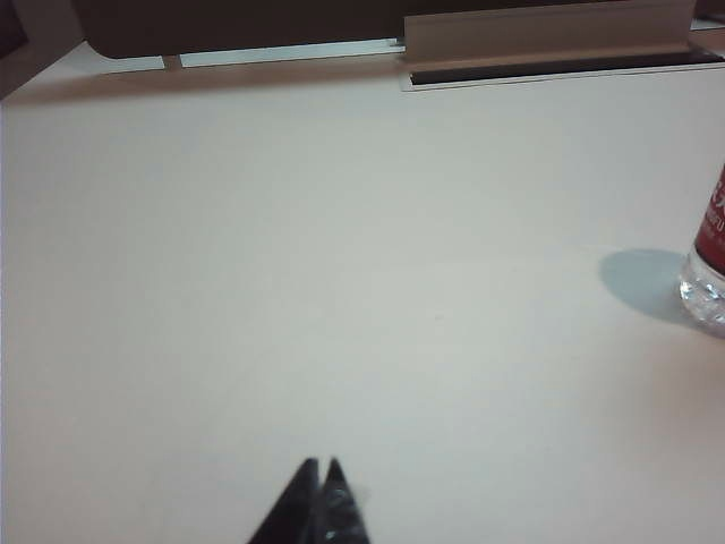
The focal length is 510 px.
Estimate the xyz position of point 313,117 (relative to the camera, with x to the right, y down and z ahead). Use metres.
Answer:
(-0.063, -0.167, 0.551)

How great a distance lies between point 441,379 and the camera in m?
0.261

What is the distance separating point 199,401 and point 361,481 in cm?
9.5

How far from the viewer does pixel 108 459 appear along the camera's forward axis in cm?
23.7

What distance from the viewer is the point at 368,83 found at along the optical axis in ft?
2.056

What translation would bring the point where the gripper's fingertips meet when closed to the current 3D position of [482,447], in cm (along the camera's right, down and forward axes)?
(5.8, 4.0, 13.5)

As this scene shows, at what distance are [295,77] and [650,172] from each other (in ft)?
1.449

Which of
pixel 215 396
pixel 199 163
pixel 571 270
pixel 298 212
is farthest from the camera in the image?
pixel 199 163

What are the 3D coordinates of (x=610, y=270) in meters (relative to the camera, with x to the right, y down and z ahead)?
(0.147, -0.002, 0.320)

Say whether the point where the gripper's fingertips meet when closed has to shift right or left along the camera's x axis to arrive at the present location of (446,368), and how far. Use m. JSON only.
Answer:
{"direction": "right", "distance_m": 0.048}

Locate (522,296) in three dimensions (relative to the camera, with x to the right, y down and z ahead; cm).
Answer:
(8.9, 1.4, 30.6)

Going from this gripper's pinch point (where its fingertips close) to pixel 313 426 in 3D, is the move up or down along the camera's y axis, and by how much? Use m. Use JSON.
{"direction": "down", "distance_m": 0.035}

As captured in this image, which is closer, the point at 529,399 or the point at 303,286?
the point at 529,399

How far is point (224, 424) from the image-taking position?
24.9 centimetres

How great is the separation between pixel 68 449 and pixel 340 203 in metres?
0.245

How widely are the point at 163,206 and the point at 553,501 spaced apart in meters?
0.354

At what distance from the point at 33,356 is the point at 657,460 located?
32.4 cm

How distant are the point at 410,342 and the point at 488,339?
43 mm

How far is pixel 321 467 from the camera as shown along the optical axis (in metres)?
0.228

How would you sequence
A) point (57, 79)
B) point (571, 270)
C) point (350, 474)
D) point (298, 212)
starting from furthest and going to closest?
point (57, 79) → point (298, 212) → point (571, 270) → point (350, 474)

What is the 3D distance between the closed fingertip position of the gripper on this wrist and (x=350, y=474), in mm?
139

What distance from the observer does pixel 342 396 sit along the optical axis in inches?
10.12

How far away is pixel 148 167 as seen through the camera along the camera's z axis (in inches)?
18.86

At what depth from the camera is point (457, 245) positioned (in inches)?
13.83

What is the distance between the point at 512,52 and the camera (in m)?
0.692

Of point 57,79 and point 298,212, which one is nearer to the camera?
point 298,212

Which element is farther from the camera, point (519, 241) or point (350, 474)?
point (519, 241)
